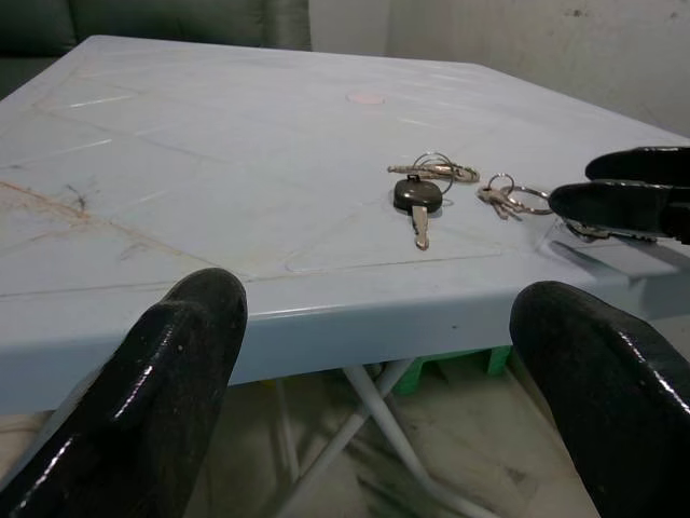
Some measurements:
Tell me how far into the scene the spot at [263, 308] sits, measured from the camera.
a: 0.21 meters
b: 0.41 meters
a
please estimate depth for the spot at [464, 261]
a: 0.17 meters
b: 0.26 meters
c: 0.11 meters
b
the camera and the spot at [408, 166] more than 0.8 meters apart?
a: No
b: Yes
a
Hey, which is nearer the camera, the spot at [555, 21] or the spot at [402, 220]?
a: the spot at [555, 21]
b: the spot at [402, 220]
b
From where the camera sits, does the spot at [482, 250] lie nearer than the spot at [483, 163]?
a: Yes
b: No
a
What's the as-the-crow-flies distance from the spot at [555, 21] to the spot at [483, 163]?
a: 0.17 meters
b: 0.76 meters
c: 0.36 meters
b
